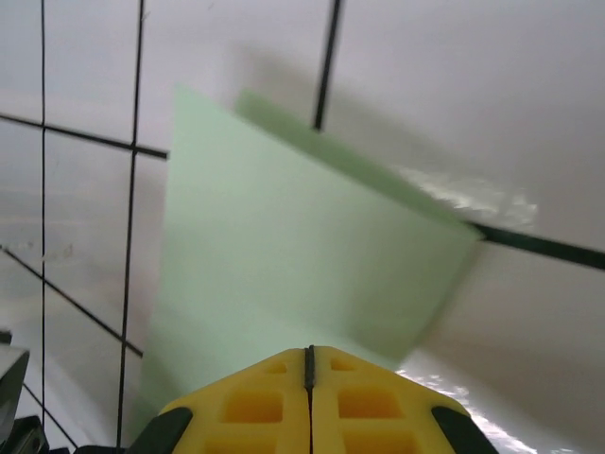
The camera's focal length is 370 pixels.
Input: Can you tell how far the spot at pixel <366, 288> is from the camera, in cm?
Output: From the lens, the spot at pixel <366, 288> is about 11.1 cm away.
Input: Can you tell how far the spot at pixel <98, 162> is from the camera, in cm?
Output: From the lens, the spot at pixel <98, 162> is about 19.2 cm away.
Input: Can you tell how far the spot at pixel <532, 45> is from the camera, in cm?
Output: From the lens, the spot at pixel <532, 45> is about 8.1 cm away.
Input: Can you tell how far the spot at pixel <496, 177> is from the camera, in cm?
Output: From the lens, the spot at pixel <496, 177> is about 8.8 cm away.
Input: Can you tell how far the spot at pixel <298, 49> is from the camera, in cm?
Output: From the lens, the spot at pixel <298, 49> is about 11.6 cm away.
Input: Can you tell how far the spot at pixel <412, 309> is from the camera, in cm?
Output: From the lens, the spot at pixel <412, 309> is about 10.3 cm away.
